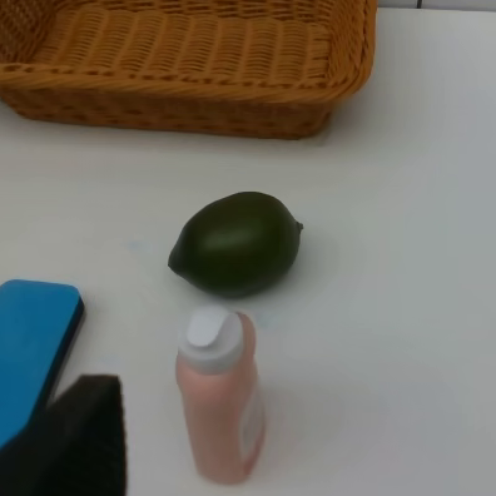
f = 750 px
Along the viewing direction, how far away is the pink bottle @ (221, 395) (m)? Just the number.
0.311

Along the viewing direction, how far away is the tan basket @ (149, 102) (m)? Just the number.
0.498

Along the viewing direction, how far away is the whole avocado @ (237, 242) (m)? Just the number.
0.420

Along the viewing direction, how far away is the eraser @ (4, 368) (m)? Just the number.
0.398

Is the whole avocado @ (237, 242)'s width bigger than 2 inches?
yes

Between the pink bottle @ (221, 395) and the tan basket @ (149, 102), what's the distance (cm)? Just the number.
24.8

